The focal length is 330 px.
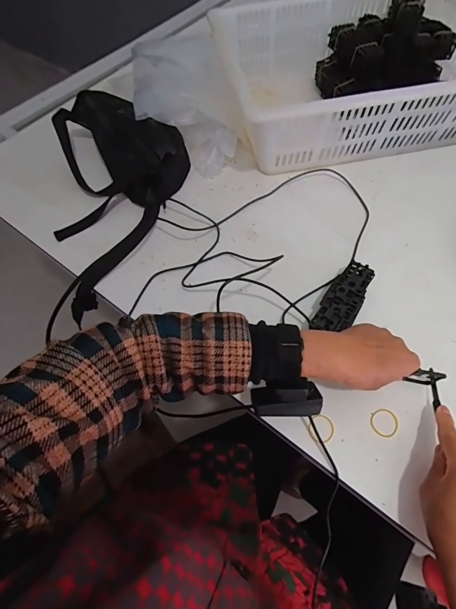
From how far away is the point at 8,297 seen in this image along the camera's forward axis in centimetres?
113.8

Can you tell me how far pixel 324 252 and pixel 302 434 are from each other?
0.904ft

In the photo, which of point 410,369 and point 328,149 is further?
point 328,149

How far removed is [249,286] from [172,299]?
0.116 meters

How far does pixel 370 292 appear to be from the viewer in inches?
18.35

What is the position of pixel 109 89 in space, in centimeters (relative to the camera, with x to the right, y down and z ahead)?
(-28.1, -50.9, 77.7)

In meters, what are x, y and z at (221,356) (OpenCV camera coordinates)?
(-0.006, 0.049, 0.306)

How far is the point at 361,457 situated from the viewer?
37.6 cm

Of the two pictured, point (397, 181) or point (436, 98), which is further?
point (397, 181)

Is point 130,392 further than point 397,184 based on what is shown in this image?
No

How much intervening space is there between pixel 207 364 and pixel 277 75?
744 millimetres

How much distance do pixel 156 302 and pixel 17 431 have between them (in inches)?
11.48

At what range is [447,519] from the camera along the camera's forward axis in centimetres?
29.0

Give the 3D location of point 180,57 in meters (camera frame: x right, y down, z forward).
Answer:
(-0.132, -0.689, 0.915)

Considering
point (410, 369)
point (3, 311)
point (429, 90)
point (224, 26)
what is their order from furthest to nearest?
point (3, 311)
point (224, 26)
point (429, 90)
point (410, 369)

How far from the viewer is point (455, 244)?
20.23 inches

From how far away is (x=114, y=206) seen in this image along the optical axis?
0.590 metres

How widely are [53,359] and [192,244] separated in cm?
32.2

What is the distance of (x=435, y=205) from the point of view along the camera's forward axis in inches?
22.07

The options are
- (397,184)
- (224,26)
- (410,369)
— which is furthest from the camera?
(224,26)

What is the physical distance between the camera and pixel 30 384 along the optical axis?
0.768 ft

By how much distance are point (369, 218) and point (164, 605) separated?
1.795ft

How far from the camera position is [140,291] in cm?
49.5
